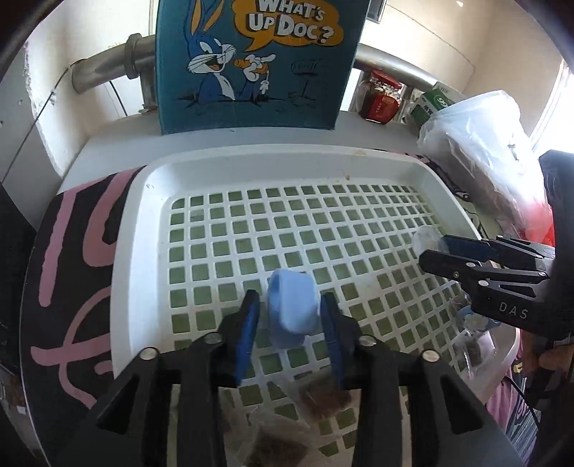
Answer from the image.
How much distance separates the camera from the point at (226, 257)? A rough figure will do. 0.14 m, roughly.
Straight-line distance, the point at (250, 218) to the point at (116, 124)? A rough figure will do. It comes to 0.32 m.
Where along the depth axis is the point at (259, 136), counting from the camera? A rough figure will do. 0.26 m, roughly.
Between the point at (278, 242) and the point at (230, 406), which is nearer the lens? It's the point at (230, 406).
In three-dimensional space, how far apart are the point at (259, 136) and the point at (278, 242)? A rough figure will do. About 0.17 m, straight-line.
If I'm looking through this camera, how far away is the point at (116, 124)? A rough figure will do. Roughly 0.24 m from the viewpoint.
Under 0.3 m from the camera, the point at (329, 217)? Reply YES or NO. YES
